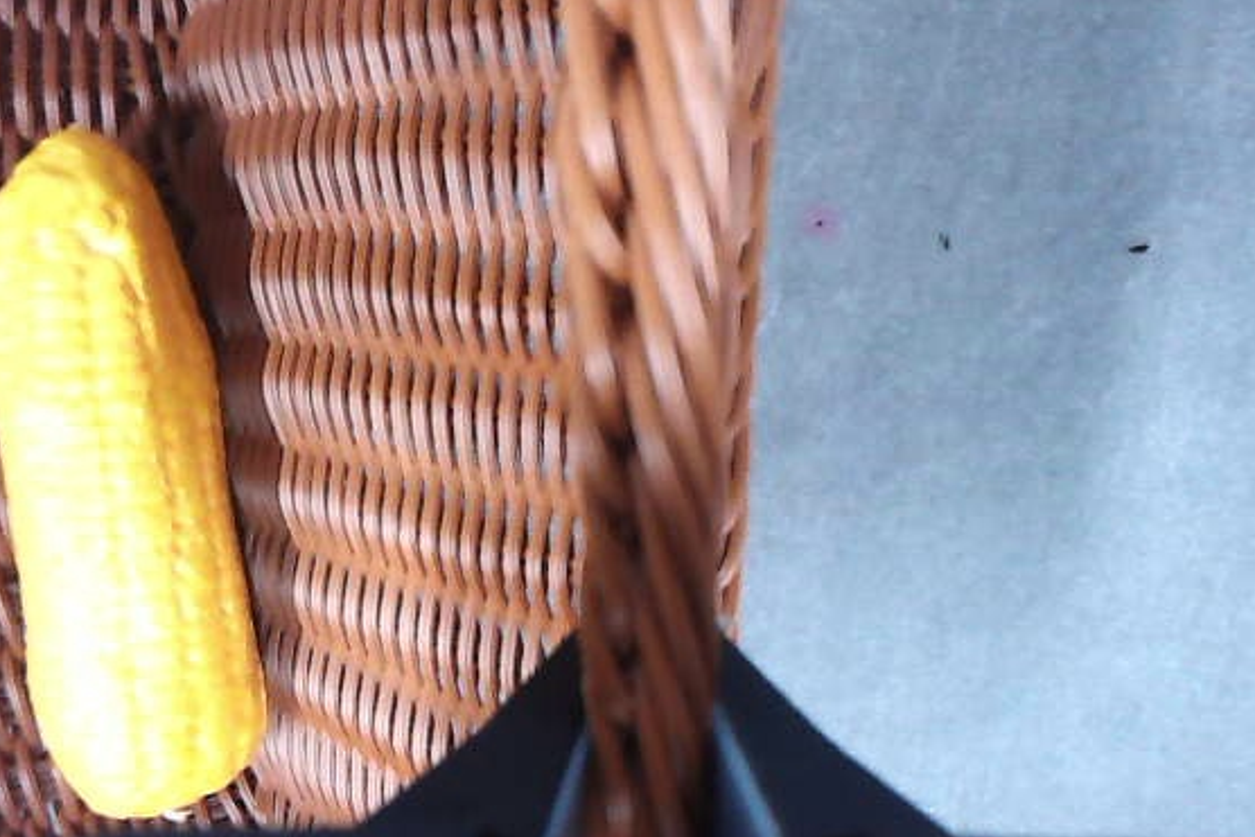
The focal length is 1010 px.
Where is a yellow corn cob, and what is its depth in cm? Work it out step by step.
Location: (147, 691)
Endpoints: (60, 133), (164, 808)
Size in the image = √((164 - 60)² + (808 - 133)²) = 683 px
True size ≈ 13.2 cm
Depth = focal length · true size / size in the image = 1010 · 13.2 / 683 = 19.5 cm
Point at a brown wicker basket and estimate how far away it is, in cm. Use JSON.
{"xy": [341, 89], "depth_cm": 18.7}
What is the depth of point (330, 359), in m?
0.196
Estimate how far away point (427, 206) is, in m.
0.178
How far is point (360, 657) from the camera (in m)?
0.201
